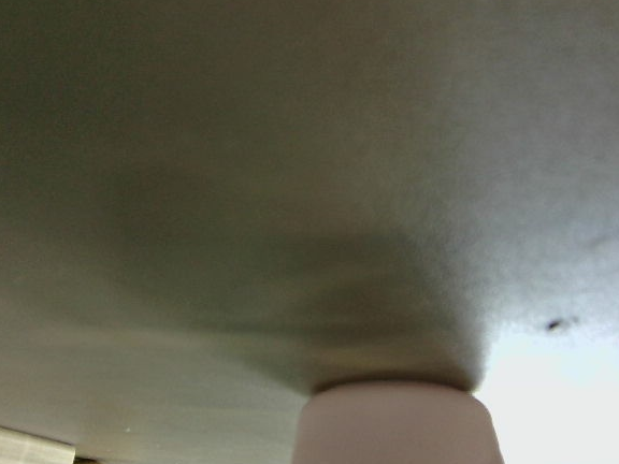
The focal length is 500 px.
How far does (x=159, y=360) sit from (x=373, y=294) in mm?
70

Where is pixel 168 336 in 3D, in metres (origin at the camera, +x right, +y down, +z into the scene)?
(-0.032, 0.023, 0.112)

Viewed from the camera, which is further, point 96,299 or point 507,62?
point 96,299

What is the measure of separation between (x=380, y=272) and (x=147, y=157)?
0.130 ft

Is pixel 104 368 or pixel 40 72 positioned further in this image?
pixel 104 368

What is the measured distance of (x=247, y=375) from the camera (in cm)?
13.9

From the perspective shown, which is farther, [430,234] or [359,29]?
[430,234]

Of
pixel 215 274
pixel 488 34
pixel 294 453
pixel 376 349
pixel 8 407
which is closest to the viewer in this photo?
pixel 488 34

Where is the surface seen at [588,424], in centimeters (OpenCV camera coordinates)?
(10.1, 7.0, 17.9)

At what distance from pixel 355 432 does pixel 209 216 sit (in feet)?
0.276

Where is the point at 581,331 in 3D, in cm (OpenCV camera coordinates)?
(5.3, 1.9, 9.6)

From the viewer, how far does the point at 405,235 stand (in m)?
0.068

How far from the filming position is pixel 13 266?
0.084 meters

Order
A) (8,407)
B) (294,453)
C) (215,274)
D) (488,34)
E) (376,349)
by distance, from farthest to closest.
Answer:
(8,407), (294,453), (376,349), (215,274), (488,34)

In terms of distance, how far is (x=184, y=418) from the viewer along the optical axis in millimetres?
206

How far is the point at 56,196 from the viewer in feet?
0.210

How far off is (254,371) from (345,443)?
30 millimetres

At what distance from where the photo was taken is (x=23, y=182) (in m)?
0.062

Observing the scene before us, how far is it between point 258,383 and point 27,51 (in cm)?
12.0

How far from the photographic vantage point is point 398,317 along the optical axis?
0.311 feet

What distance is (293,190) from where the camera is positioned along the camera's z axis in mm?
60

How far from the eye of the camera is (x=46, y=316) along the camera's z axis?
0.344 ft

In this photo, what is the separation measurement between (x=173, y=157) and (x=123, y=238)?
2.3 cm
